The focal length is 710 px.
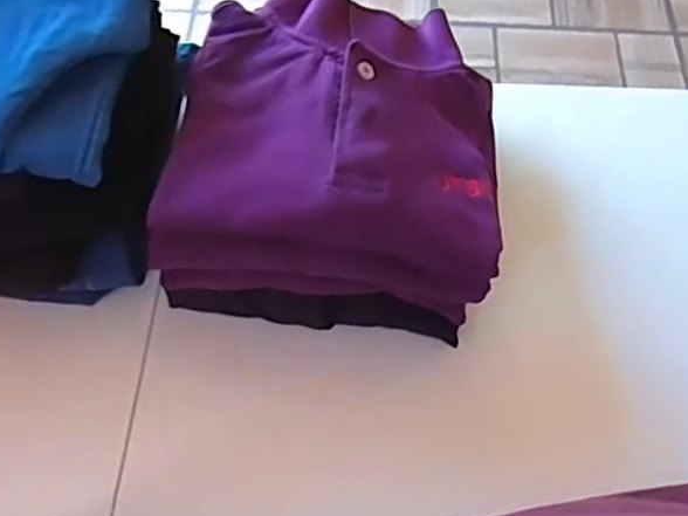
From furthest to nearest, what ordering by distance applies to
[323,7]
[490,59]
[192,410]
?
[490,59]
[192,410]
[323,7]

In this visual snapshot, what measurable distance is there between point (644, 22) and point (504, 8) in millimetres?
349

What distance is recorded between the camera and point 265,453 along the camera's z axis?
62.2 centimetres

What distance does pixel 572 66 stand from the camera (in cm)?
169.1

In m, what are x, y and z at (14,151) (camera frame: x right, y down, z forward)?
(-0.198, -0.064, 0.434)

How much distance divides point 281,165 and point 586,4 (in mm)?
1589

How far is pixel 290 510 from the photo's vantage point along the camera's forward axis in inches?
24.02

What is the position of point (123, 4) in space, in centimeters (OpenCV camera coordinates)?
(-14.0, -16.1, 45.5)

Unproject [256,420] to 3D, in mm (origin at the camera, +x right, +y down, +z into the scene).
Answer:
(-76, 143, 627)

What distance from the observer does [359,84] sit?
478 millimetres

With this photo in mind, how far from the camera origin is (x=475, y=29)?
5.624ft

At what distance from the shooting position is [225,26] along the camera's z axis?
522mm

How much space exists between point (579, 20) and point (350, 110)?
4.974 feet

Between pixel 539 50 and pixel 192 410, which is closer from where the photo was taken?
pixel 192 410

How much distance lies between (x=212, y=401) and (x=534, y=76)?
130.7 cm

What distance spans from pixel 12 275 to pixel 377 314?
0.877ft

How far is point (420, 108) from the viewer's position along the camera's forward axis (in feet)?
1.635

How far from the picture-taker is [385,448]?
612 mm

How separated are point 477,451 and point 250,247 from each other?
0.891 feet

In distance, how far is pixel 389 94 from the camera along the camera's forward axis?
18.96 inches

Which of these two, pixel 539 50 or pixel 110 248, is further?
pixel 539 50

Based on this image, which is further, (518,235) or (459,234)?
(518,235)

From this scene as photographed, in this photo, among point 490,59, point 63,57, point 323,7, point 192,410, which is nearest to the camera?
point 63,57
